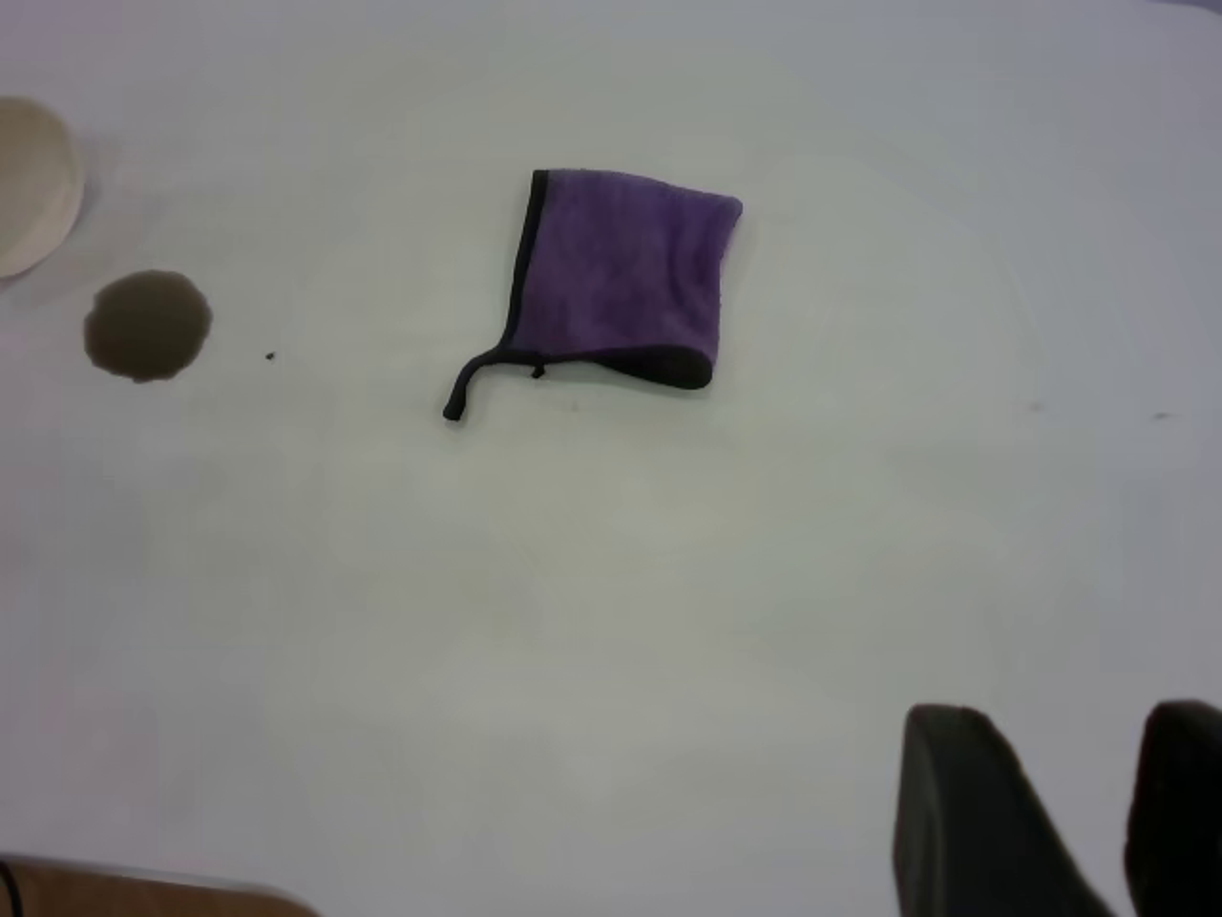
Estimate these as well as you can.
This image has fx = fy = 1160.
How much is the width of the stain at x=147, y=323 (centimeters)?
6.0 cm

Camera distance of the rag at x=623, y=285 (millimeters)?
577 mm

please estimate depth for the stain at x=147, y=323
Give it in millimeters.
573 mm

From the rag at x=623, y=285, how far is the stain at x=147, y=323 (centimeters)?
23.4 cm

